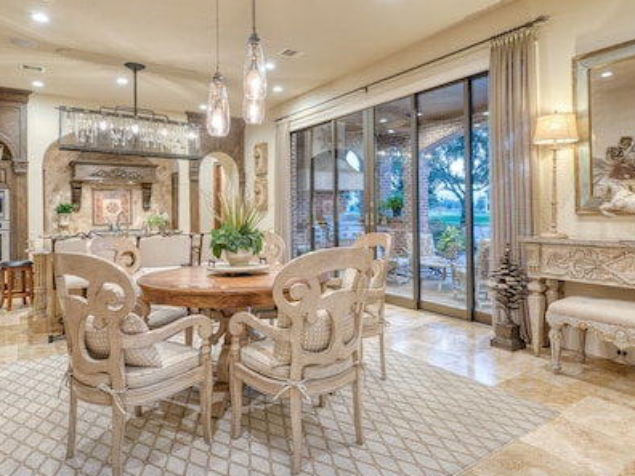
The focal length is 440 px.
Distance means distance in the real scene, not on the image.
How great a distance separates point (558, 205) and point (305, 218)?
3.96 meters

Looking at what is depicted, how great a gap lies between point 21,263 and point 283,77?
13.1ft

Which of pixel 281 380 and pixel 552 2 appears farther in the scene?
pixel 552 2

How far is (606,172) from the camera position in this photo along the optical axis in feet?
10.9

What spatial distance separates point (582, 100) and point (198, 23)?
3.43 meters

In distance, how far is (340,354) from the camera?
211 cm

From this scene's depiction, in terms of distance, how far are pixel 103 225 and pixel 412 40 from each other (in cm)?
602

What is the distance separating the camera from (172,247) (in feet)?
14.4

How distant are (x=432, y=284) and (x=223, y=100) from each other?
3299 millimetres

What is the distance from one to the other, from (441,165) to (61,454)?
13.8 ft

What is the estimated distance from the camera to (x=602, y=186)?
324cm

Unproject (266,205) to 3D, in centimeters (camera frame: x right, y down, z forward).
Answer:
(-90, -59, 765)

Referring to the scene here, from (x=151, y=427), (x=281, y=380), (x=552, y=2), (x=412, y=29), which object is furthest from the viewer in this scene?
(x=412, y=29)

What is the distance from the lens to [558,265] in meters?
3.31

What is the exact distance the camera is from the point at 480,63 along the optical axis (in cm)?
415

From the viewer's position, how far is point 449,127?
4.72 metres

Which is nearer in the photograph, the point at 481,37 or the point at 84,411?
the point at 84,411

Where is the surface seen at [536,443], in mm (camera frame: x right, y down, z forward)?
(1099, 1023, 2285)

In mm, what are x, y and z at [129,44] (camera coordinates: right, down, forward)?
(-2027, -2094, 4528)

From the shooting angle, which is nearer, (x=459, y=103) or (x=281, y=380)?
(x=281, y=380)

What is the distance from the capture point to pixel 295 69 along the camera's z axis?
554 centimetres

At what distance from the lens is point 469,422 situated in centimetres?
250

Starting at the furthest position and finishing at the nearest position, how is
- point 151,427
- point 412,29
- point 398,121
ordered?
1. point 398,121
2. point 412,29
3. point 151,427
